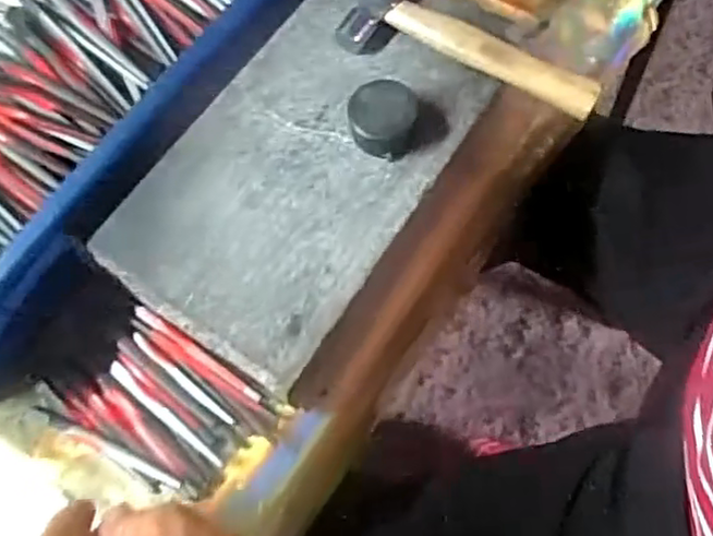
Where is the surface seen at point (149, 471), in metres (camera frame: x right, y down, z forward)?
(-0.101, 0.100, 0.378)

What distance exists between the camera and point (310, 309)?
0.353m

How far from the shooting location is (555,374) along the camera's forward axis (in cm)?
91.1

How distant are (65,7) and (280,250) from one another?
20.5cm

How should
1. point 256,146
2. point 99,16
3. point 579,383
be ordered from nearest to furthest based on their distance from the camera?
point 256,146
point 99,16
point 579,383

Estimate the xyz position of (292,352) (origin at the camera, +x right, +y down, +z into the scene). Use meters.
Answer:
(-0.029, 0.039, 0.347)

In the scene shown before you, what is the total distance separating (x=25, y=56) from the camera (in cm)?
41.2

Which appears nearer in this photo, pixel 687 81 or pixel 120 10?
pixel 120 10

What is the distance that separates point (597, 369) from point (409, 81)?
0.631 m

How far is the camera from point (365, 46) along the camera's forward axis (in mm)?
408

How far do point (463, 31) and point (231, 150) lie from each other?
0.479ft

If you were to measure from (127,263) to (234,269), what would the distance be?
0.054 metres

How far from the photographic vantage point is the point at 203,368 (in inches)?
15.64

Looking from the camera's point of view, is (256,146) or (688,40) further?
(688,40)

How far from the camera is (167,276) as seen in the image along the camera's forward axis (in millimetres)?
366

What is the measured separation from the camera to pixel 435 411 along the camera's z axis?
92.5 cm

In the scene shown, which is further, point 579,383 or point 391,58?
point 579,383

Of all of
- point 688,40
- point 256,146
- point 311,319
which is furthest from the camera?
point 688,40

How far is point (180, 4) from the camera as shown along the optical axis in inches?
17.26

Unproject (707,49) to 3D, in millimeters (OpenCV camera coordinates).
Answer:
(566, -352, 1054)

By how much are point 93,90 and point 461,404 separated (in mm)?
644

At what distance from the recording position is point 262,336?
35.1 cm

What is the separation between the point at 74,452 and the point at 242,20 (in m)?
0.255
